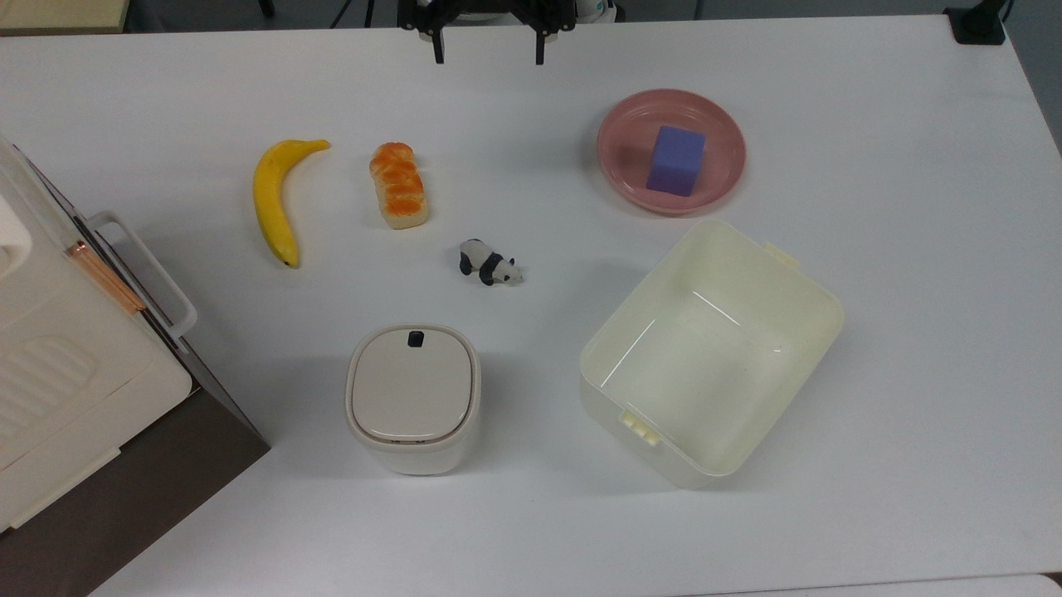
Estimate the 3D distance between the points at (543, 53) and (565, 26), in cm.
4.5
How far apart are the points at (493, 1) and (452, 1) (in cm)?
3.4
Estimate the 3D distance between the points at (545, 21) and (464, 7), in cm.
7.3
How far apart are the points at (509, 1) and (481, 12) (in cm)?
3.3
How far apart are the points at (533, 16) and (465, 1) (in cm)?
6.0
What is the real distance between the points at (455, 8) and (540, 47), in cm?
8.9
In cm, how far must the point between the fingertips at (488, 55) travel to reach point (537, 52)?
4.9
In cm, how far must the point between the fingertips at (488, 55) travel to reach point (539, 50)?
5.2
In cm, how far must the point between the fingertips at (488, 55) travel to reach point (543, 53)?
5.2
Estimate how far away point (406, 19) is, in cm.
63.0
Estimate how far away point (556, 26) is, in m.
0.645
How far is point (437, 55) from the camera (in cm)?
67.4
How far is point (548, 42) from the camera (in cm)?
66.4
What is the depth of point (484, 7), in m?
0.619
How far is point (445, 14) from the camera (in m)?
0.619
